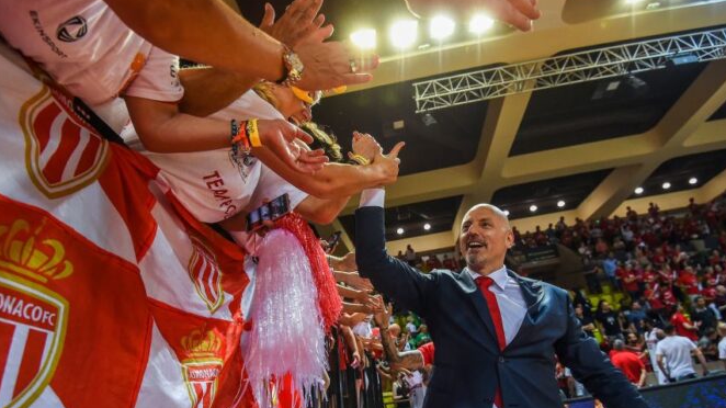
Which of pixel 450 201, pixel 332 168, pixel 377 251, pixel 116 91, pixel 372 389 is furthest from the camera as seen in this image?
pixel 450 201

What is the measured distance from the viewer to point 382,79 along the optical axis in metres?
8.89

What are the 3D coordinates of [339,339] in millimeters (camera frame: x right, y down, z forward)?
(-132, 759, 2687)

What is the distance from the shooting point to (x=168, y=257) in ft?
3.83

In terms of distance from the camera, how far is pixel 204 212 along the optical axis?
135 centimetres

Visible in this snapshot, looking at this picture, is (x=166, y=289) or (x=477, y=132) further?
(x=477, y=132)

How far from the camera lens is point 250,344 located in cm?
149

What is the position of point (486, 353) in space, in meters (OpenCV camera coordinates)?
(0.53, 0.64, 2.05)

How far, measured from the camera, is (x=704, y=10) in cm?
890

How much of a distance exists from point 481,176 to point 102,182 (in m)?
13.2

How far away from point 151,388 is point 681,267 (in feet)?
53.6

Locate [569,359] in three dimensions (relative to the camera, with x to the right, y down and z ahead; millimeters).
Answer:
(985, 740, 2287)

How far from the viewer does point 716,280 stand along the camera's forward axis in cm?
1321

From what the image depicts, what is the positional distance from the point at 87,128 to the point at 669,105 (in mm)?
14606

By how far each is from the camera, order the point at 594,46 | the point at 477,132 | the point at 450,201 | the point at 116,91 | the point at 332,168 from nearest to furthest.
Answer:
the point at 116,91, the point at 332,168, the point at 594,46, the point at 477,132, the point at 450,201

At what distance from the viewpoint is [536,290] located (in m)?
2.37

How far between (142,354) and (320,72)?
0.78 meters

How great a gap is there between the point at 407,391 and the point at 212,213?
7620mm

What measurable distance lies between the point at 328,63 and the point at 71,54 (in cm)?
57

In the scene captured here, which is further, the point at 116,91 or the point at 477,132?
the point at 477,132

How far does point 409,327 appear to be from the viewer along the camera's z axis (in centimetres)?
1150

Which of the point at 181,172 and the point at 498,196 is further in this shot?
the point at 498,196

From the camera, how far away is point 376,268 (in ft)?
6.91
